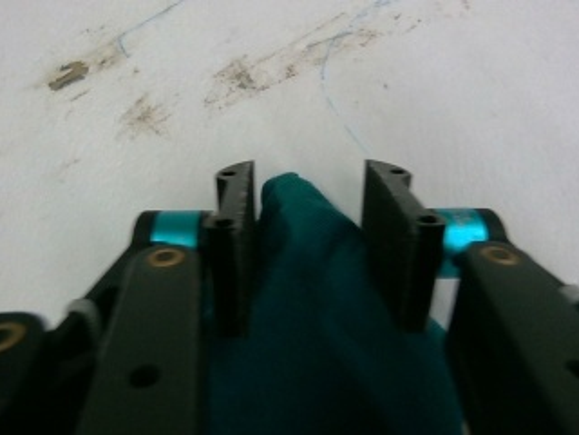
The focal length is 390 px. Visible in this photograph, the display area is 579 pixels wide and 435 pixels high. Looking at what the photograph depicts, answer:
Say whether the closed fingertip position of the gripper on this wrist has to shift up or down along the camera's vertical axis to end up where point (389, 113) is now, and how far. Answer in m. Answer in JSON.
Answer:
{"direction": "up", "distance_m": 0.040}

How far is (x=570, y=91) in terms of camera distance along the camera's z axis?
12.1 cm

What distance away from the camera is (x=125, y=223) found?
12.4 cm

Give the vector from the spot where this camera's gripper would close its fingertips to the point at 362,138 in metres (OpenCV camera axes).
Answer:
(0.017, -0.031, 0.012)

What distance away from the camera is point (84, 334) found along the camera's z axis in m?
0.060

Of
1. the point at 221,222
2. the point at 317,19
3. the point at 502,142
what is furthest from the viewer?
the point at 317,19

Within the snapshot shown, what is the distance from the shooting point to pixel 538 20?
0.434 feet

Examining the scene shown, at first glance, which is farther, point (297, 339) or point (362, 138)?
point (362, 138)

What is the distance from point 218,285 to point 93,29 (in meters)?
0.143

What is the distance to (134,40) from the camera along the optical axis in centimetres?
15.6

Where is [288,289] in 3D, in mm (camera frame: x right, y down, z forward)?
(0, 17, 95)

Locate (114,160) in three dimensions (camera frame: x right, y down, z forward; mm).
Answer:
(-61, -20, 135)

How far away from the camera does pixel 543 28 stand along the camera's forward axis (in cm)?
13.1

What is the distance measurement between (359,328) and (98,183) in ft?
0.321

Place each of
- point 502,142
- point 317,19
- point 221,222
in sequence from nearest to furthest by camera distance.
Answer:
point 221,222 → point 502,142 → point 317,19

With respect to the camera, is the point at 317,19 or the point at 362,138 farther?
the point at 317,19

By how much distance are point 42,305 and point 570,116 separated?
169mm

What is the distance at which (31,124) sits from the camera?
0.481 feet

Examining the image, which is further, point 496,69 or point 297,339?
point 496,69

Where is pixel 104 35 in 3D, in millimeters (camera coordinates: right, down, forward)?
(-77, -75, 159)

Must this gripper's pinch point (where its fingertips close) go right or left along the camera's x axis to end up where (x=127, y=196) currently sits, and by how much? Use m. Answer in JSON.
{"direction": "left", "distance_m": 0.059}

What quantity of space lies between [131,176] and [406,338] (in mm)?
99

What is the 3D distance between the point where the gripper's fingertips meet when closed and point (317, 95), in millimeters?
52

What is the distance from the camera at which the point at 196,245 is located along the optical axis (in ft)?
0.255

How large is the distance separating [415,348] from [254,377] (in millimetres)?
37

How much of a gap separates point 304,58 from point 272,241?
0.074 meters

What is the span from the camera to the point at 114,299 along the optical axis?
6.8 cm
